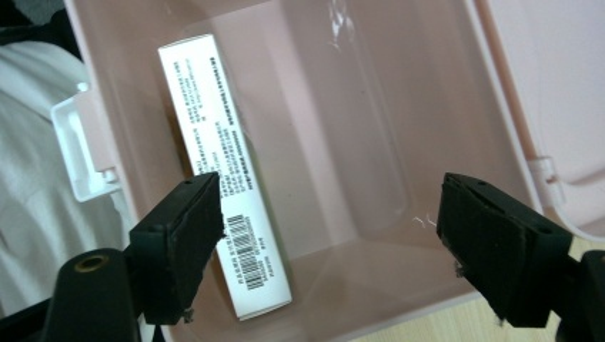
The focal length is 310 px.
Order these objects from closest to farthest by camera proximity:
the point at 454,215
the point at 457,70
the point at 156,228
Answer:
the point at 156,228, the point at 454,215, the point at 457,70

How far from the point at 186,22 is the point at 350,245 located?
222 mm

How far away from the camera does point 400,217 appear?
251 millimetres

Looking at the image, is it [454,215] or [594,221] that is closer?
[454,215]

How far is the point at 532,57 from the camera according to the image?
6.19 inches

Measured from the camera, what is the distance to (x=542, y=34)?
0.161 metres

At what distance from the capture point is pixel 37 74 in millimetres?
283

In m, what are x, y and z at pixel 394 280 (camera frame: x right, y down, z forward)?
(0.046, 0.055, 0.154)

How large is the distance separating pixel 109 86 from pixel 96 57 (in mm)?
12

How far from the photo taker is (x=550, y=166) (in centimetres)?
12.3

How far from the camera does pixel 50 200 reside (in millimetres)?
227

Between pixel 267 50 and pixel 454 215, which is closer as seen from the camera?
pixel 454 215

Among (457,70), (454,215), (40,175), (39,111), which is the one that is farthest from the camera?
(39,111)

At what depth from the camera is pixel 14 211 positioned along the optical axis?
0.697ft

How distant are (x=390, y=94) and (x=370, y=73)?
2.5cm

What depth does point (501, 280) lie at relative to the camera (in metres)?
0.070

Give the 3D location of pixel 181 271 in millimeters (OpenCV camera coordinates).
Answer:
(-27, 23, 70)

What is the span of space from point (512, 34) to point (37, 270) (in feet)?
1.068

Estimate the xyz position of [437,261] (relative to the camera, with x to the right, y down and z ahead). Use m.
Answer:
(0.069, 0.046, 0.158)

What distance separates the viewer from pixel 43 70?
0.953ft

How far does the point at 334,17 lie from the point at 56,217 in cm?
26.4

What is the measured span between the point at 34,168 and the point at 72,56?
5.57 inches

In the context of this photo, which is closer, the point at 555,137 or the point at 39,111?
the point at 555,137
